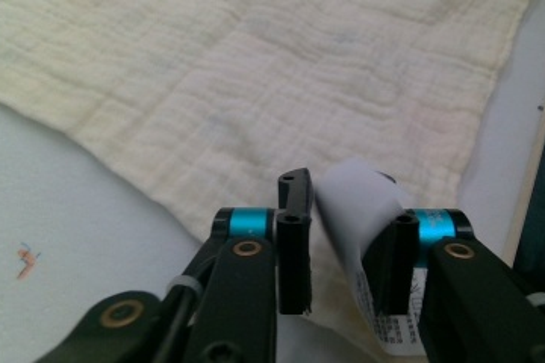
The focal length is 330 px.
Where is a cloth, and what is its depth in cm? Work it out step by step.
Location: (212, 94)
Edge pixels: (34, 119), (480, 119)
Size in the image = 480 - 34 = 446 px
Physical size ≈ 20.5 cm
Depth = focal length × physical size / size in the image = 330 × 20.5 / 446 = 15.2 cm
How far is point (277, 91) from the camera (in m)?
0.159
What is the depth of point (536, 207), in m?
0.260
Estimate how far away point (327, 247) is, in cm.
10.2
